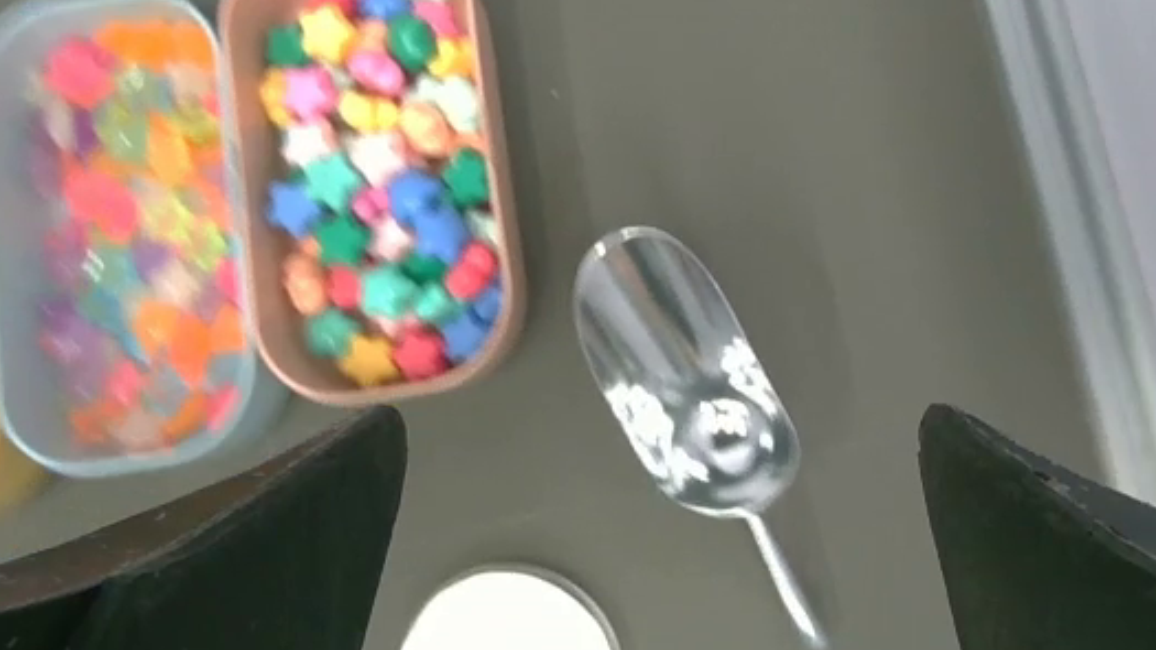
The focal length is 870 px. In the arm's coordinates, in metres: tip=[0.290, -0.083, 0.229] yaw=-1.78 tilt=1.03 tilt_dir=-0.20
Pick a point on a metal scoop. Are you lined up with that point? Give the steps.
Metal scoop: pixel (670, 358)
Where the gripper would land, going straight down: (673, 431)
Error right in the image ≈ -0.001 m
Error up in the image ≈ 0.028 m
Image right, in the arm's axes = (cos(yaw), sin(yaw)) = (cos(-1.78), sin(-1.78)) = (-0.208, -0.978)
Image up, in the arm's axes = (-sin(yaw), cos(yaw)) = (0.978, -0.208)
Move = error right × image right + error up × image up = -0.001 × (-0.208, -0.978) + 0.028 × (0.978, -0.208) = (0.028, -0.005) m
Target = tip + move = (0.290, -0.083) + (0.028, -0.005) = (0.318, -0.088) m
Distance to move = √(0.028² + (-0.005)²) = 0.028 m
Lined up (within 0.02 m)? 0.028 ≥ 0.02, so no
